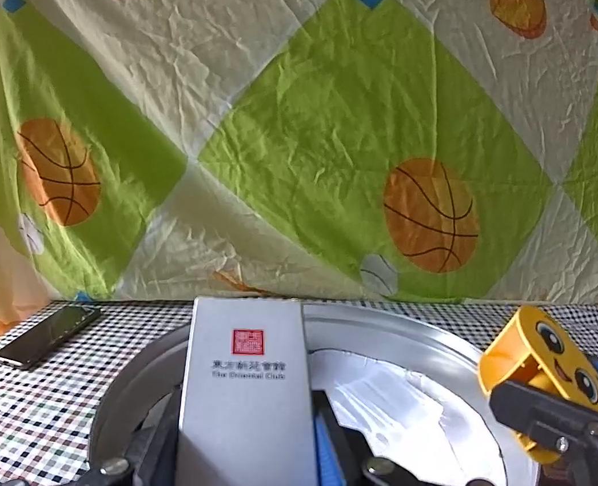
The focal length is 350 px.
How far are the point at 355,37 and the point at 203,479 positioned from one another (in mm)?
468

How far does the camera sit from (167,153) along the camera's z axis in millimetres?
425

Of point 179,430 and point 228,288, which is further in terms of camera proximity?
point 228,288

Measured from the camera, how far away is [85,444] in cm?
18.8

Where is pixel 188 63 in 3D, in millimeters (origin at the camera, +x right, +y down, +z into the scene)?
(-126, -232, 383)

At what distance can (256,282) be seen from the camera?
481 mm

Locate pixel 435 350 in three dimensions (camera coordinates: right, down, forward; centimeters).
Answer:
(11.8, 8.5, 27.0)

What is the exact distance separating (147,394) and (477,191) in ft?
1.536

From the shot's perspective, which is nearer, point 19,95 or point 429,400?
point 429,400

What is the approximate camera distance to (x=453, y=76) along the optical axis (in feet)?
1.339

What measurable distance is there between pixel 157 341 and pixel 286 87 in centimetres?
32.7

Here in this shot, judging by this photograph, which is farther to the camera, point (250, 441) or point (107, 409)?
point (107, 409)

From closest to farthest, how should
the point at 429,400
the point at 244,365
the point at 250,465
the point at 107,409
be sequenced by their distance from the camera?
the point at 250,465 → the point at 244,365 → the point at 107,409 → the point at 429,400

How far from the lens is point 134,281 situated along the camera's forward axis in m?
0.436

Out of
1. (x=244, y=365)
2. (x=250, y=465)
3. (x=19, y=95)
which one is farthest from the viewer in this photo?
(x=19, y=95)

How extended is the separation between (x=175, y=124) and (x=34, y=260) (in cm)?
29.9

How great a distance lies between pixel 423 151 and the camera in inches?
16.90

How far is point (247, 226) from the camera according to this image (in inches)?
18.03

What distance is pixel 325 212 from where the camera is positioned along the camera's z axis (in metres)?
0.451

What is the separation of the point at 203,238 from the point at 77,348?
0.708 feet

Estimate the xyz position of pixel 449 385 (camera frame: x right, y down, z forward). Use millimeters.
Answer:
(129, 110, 254)

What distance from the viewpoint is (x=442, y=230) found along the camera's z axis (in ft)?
1.507

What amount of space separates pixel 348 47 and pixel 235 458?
0.448m
